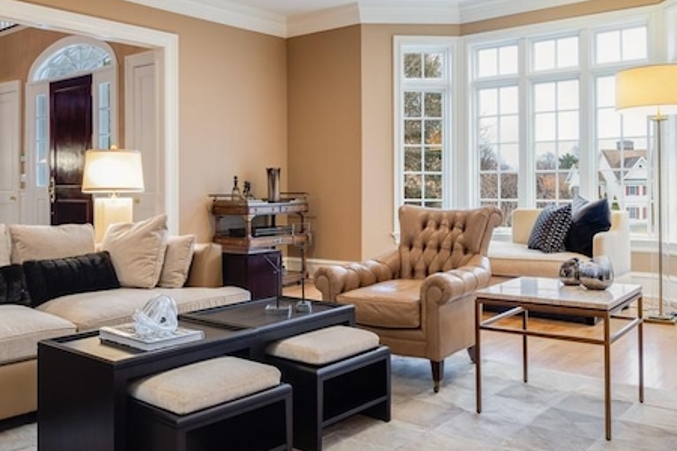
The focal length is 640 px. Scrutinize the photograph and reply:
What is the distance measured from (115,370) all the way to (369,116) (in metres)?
4.96

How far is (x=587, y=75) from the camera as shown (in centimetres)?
617

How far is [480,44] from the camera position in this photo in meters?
6.73

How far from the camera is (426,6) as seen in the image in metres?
6.62

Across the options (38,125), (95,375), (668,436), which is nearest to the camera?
(95,375)

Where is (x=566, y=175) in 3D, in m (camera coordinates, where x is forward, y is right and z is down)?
(6.32, 2.20, -0.49)

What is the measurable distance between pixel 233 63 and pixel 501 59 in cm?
277

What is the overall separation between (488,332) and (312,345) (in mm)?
2338

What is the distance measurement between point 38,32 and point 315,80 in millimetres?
3355

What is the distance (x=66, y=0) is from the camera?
5.21 metres

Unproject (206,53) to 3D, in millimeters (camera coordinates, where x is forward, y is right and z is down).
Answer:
(6375, -1322, -1727)

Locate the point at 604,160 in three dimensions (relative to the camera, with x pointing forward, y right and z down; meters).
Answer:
(6.15, 2.49, -0.62)

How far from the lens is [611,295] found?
298 centimetres

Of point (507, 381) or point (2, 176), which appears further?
point (2, 176)

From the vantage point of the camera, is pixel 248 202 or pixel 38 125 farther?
pixel 38 125

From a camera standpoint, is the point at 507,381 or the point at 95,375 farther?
the point at 507,381

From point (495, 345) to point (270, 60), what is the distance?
4.16 meters

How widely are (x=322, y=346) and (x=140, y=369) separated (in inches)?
30.6

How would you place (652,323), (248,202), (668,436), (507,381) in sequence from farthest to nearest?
1. (248,202)
2. (652,323)
3. (507,381)
4. (668,436)

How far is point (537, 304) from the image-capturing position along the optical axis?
2938mm

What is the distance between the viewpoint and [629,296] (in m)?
3.01

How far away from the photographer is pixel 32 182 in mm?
7531

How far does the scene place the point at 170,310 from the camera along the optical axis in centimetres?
251
